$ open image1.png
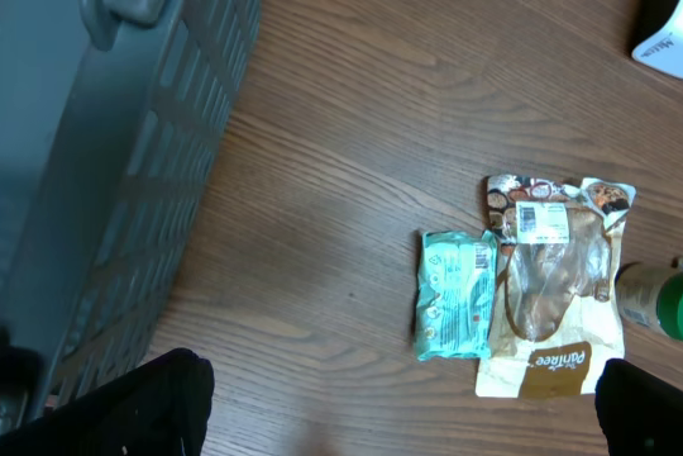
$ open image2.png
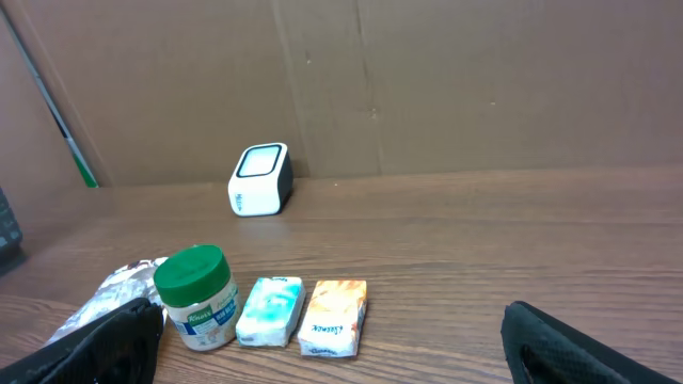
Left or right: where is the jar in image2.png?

left

